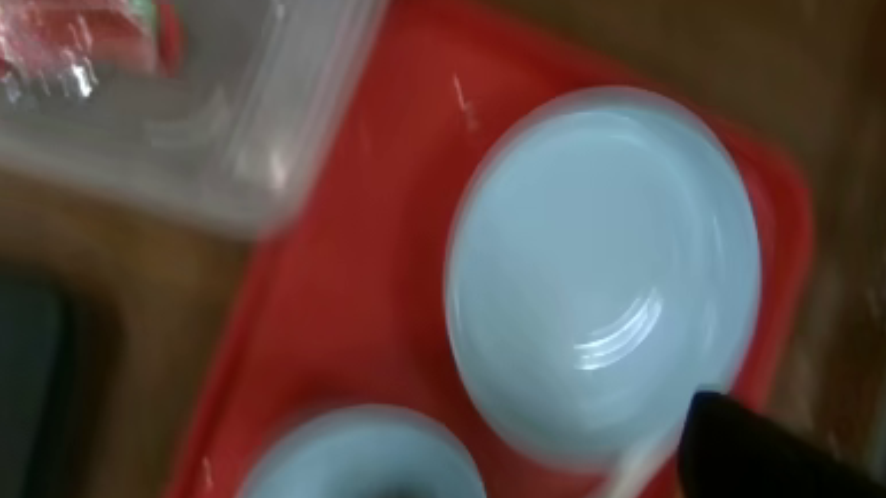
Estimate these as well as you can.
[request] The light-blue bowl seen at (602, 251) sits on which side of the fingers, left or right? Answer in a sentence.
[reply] Aligning the TCP with the light-blue bowl seen at (602, 251) requires a shift to the right.
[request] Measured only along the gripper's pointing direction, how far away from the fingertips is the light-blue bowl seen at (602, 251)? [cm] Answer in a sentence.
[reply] Looking down the gripper's axis, the fingertips are behind the light-blue bowl seen at (602, 251) by 26.0 centimetres.
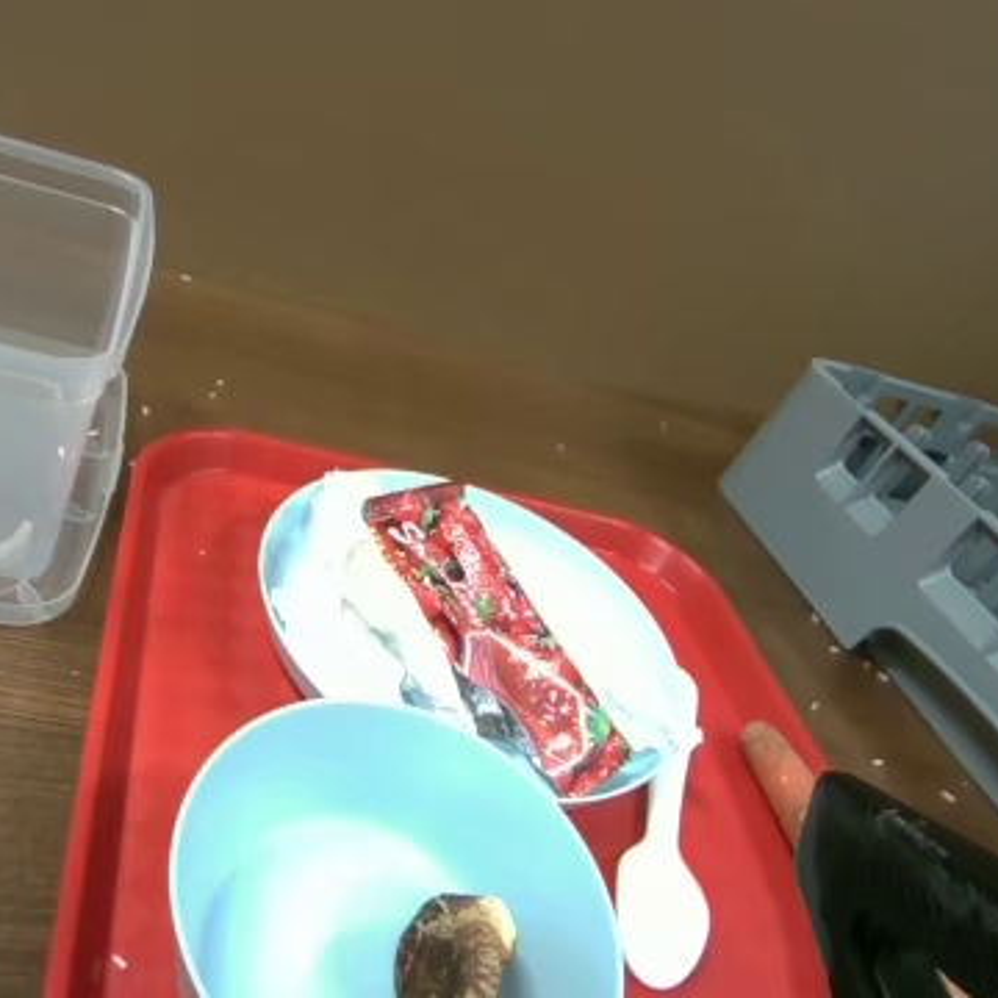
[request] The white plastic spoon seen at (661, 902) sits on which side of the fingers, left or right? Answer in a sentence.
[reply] Aligning the TCP with the white plastic spoon seen at (661, 902) requires a shift to the right.
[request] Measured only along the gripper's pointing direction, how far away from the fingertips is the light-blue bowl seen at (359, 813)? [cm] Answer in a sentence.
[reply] Looking down the gripper's axis, the fingertips are behind the light-blue bowl seen at (359, 813) by 14.1 centimetres.
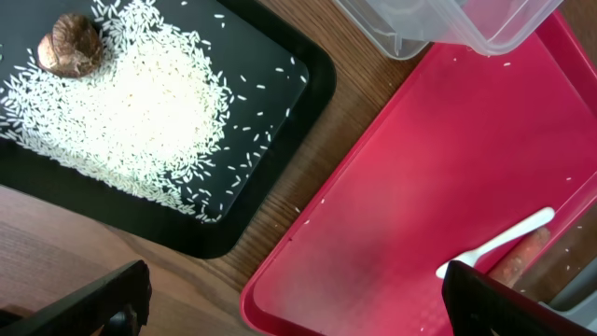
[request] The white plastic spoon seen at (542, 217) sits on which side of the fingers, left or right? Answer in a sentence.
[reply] Aligning the TCP with the white plastic spoon seen at (542, 217) requires a shift to the right.
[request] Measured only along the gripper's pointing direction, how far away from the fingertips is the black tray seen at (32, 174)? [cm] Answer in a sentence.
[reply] Looking down the gripper's axis, the fingertips are behind the black tray seen at (32, 174) by 12.3 centimetres.
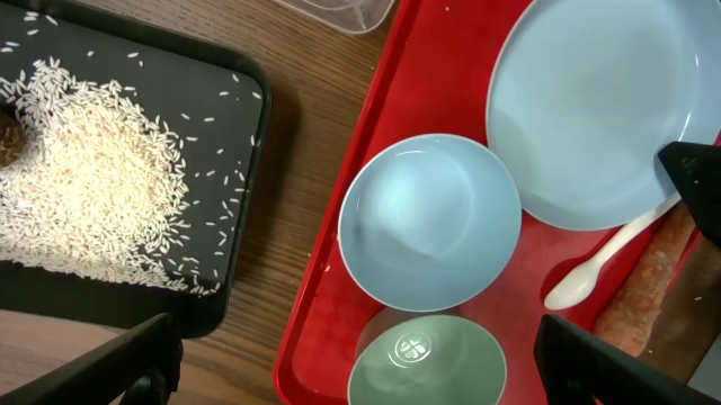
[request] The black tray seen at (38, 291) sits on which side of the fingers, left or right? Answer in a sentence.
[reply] Aligning the TCP with the black tray seen at (38, 291) requires a shift to the left.
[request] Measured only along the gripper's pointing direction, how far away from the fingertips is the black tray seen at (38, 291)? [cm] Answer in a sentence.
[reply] Looking down the gripper's axis, the fingertips are behind the black tray seen at (38, 291) by 12.0 centimetres.
